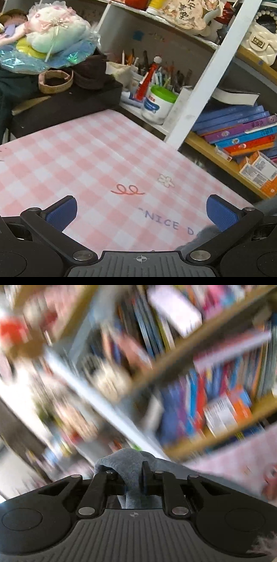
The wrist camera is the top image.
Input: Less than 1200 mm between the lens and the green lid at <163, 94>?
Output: Yes.
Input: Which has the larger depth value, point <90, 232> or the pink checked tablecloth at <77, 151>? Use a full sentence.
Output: Of point <90, 232> and the pink checked tablecloth at <77, 151>, the more remote from the camera is the pink checked tablecloth at <77, 151>.
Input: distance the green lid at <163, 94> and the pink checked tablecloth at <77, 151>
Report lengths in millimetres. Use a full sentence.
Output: As the crow flies, the green lid at <163, 94> to the pink checked tablecloth at <77, 151> is 332 mm.
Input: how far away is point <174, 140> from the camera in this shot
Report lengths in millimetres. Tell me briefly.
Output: The camera's distance to point <174, 140> comes out to 540 mm.
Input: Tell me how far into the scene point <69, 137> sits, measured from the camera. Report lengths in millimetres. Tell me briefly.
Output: Point <69, 137> appears at a camera distance of 386 mm.
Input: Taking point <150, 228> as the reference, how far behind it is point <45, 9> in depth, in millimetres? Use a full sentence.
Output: Relative to the camera, point <45, 9> is deeper than point <150, 228> by 138 mm.
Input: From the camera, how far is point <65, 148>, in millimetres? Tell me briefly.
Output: Point <65, 148> is at a depth of 355 mm.
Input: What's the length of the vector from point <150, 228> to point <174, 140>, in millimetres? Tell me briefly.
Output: From point <150, 228> to point <174, 140> it is 297 mm.
